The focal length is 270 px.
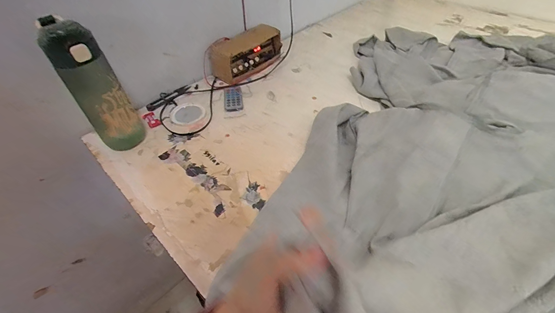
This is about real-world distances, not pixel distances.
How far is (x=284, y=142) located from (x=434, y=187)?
261mm

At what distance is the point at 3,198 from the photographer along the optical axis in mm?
516

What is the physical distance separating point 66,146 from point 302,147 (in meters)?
0.483

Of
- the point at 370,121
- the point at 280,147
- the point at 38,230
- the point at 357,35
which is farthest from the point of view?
the point at 357,35

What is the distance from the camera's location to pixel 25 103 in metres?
0.397

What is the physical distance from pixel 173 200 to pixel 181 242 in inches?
2.98

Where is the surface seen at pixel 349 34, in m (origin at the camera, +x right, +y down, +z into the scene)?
(0.218, -0.370, 0.810)

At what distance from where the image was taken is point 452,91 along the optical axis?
0.499 metres

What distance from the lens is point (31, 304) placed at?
0.640 meters

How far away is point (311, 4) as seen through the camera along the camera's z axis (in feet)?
3.304

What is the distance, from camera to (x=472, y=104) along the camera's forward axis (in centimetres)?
46.6

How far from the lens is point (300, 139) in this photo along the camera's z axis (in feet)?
1.693

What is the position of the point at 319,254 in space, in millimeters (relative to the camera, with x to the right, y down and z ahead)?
(31, 72, 197)

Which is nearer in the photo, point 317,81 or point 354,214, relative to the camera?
point 354,214

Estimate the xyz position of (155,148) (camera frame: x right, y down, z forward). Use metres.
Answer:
(-0.233, -0.015, 0.510)

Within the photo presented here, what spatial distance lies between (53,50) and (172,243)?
0.307 meters

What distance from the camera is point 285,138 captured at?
20.50 inches

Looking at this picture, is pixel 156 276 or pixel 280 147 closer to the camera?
pixel 280 147

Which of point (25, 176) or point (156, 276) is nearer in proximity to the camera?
point (25, 176)

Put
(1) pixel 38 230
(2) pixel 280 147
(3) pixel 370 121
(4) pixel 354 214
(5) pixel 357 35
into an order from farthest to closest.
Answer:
(5) pixel 357 35, (1) pixel 38 230, (2) pixel 280 147, (3) pixel 370 121, (4) pixel 354 214

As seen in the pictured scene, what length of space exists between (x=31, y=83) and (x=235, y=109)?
32.8 centimetres

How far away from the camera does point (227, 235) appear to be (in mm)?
386

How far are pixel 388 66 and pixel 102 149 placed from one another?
25.00 inches
